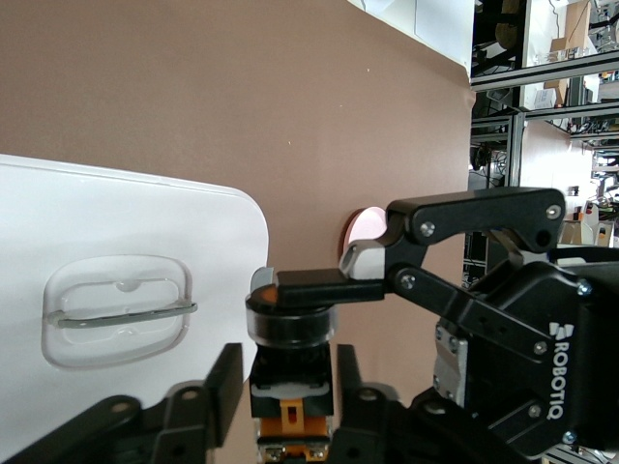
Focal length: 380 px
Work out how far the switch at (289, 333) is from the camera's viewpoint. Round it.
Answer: From the lens, the switch at (289, 333) is about 12 cm away.
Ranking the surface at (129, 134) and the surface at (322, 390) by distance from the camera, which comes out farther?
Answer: Of the pair the surface at (129, 134) and the surface at (322, 390), the one farther out is the surface at (129, 134).
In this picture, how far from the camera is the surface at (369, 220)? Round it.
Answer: From where the picture was taken, the surface at (369, 220) is about 82 cm away.
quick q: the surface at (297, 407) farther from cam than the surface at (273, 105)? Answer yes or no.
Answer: No
